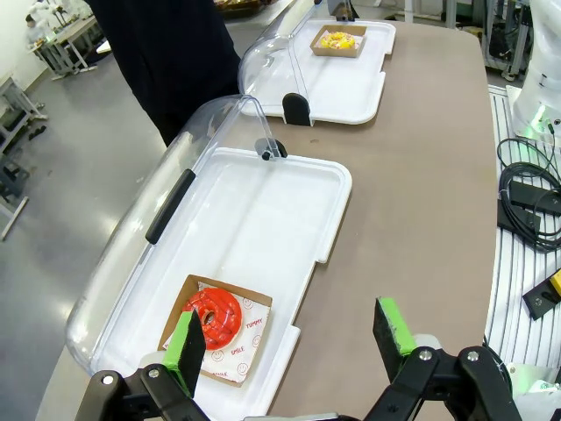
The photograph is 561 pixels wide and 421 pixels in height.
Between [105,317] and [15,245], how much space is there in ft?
9.217

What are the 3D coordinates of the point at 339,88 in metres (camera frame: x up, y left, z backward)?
(0.285, -0.134, -0.669)

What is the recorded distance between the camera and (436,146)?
1.758 ft

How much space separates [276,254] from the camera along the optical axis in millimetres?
487

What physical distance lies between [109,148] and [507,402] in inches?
112.54

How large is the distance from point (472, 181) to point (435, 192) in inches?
3.04

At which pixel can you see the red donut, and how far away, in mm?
(212, 318), 417 mm

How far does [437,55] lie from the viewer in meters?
0.689

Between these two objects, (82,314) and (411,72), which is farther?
(411,72)

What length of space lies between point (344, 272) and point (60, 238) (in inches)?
91.16

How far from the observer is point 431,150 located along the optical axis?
0.535 meters

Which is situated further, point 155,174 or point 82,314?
point 155,174

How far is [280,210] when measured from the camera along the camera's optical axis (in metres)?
0.530

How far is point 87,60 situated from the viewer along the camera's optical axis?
390.3 cm

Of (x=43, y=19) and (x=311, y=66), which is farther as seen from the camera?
(x=43, y=19)

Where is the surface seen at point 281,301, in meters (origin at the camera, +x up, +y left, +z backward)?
(-0.124, -0.003, -0.445)

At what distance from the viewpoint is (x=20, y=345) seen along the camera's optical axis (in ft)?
5.096

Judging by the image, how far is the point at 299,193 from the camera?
53.9 cm
